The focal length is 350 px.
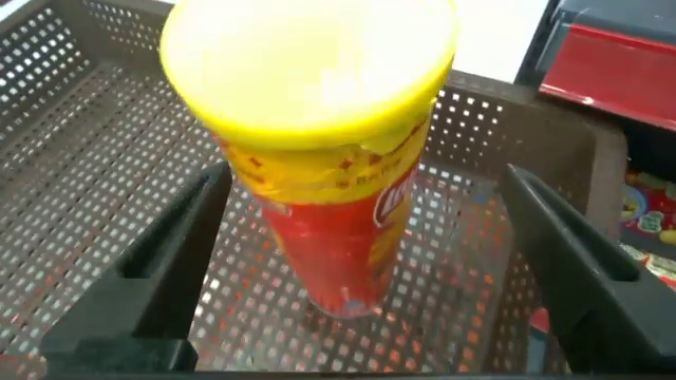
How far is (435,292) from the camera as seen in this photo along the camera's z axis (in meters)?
0.265

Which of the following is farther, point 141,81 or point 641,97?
point 141,81

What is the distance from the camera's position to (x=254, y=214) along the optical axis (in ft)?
0.987

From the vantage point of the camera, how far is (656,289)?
79 mm

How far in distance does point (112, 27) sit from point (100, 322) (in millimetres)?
389

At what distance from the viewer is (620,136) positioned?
0.744ft

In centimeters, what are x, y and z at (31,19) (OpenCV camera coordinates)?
(-30.2, -17.1, 34.4)

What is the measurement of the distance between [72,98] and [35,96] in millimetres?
30

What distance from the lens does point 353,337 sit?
0.836 feet

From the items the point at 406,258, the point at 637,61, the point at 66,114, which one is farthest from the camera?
the point at 66,114

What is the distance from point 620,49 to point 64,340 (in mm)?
287

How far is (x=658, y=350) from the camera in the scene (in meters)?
0.066

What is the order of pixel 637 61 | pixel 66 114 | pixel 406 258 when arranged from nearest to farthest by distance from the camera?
pixel 637 61
pixel 406 258
pixel 66 114

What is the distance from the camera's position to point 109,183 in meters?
0.325

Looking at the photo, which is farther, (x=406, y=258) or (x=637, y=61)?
(x=406, y=258)

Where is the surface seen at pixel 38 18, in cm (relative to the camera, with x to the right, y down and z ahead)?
(-29.8, -17.4, 34.8)

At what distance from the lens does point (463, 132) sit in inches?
11.11

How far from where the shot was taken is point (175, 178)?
0.322 meters

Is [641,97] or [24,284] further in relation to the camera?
[24,284]

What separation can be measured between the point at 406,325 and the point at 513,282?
0.082 meters

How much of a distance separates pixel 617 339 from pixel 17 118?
1.589ft

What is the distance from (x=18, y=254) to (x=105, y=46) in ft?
0.731

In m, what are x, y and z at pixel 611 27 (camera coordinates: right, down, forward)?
(0.165, -0.101, 0.212)
